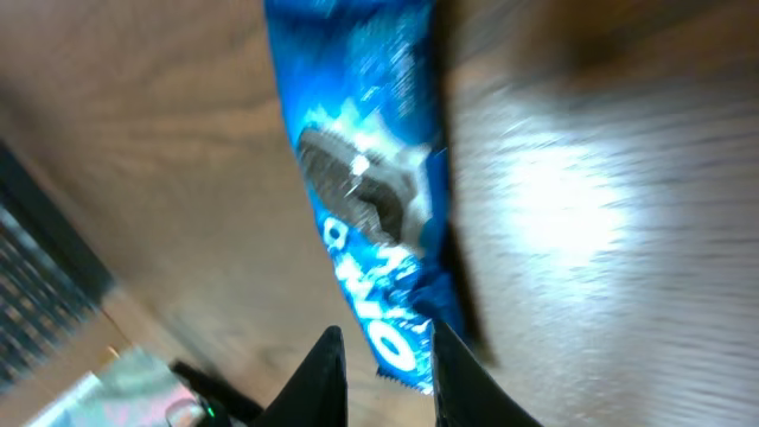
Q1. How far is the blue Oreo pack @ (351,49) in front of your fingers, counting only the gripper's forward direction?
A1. 40 mm

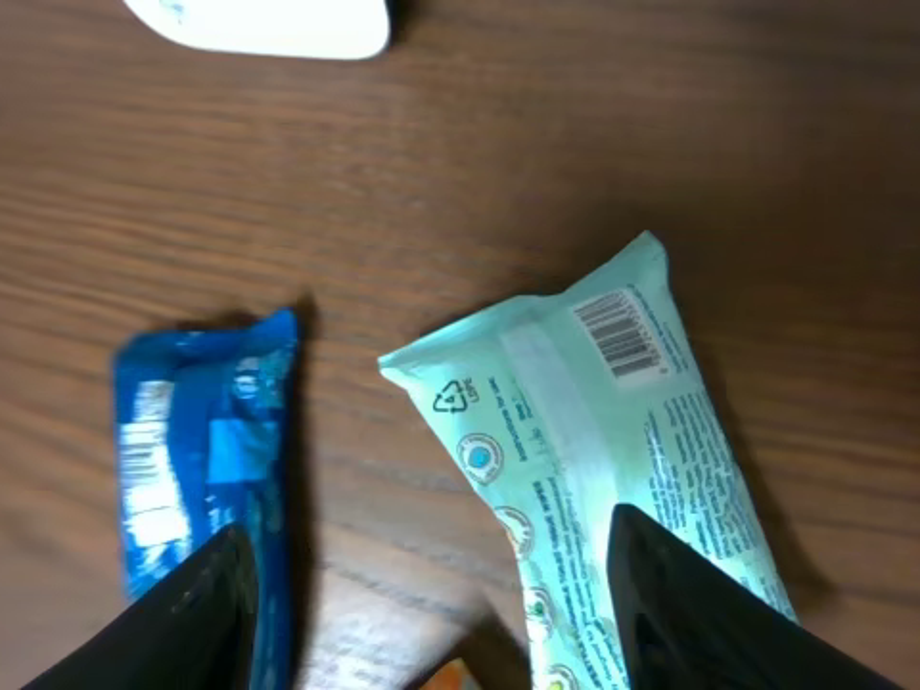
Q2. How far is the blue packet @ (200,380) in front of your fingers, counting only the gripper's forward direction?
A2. 90 mm

